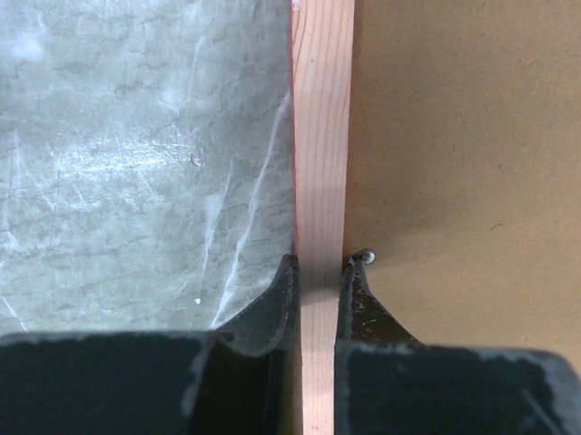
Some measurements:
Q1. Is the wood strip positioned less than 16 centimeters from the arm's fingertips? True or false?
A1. True.

